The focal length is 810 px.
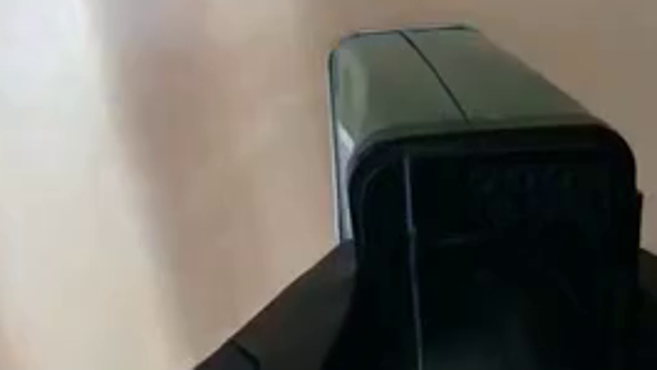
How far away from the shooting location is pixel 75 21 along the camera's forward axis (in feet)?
0.61

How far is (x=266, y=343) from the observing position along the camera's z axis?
0.250 ft

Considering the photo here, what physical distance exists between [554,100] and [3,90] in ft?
0.46

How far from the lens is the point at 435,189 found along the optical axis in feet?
0.26

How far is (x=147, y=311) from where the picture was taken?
0.20 m

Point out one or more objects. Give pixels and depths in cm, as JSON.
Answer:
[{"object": "dark tin", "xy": [445, 100], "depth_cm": 9.2}]

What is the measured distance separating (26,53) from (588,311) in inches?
5.81

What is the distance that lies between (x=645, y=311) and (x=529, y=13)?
11.9 centimetres

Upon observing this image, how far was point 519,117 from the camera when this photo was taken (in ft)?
0.27

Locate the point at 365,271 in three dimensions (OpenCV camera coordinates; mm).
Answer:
(4, 9, 83)

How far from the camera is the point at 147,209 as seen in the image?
0.20 m

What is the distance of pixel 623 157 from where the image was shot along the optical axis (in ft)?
0.26

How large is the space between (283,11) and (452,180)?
0.381 ft

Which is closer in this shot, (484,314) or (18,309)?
(484,314)

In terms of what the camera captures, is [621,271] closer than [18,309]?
Yes

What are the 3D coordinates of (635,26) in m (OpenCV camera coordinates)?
(0.075, -0.039, 0.188)

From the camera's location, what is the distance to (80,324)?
204mm
